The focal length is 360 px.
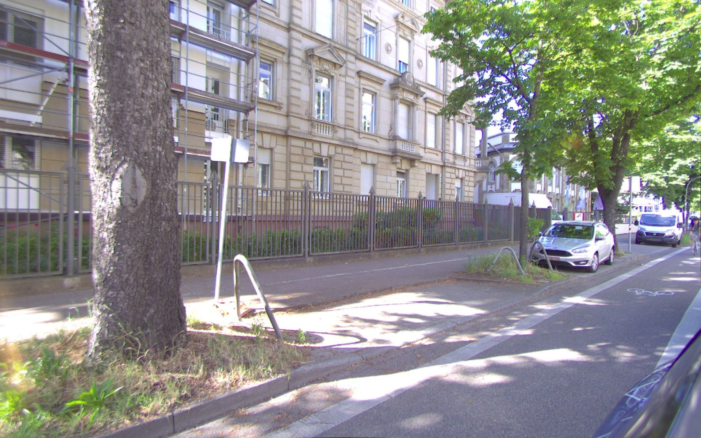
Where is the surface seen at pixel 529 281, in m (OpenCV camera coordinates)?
(4.23, 1.47, 8.35)

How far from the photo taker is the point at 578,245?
10.7m

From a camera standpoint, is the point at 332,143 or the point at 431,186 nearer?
the point at 332,143

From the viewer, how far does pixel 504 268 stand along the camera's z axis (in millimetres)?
9112

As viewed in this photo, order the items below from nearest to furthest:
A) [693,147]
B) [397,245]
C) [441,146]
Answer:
[397,245]
[441,146]
[693,147]

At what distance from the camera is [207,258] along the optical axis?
7969 mm

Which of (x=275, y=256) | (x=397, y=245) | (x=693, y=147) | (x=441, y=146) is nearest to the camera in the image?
(x=275, y=256)

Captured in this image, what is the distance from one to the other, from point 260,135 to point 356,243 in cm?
680

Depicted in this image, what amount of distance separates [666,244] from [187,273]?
27700 mm

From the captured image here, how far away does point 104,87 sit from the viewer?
9.61ft

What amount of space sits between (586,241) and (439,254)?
439 centimetres

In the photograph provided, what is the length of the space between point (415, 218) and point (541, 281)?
260 inches

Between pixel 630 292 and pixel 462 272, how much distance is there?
3459 millimetres

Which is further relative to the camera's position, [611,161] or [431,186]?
[431,186]

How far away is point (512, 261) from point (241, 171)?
10.5 m

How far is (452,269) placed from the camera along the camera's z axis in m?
9.66

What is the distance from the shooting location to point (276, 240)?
9482 millimetres

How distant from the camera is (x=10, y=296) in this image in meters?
5.60

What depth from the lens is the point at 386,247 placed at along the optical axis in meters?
12.0

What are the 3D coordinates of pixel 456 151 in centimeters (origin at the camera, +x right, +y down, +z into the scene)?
(772, -426, 2518)

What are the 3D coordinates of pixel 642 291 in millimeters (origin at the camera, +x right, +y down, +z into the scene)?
(6370, 1587, 7774)

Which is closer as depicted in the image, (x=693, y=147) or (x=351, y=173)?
(x=351, y=173)

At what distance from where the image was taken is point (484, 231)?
54.6 ft
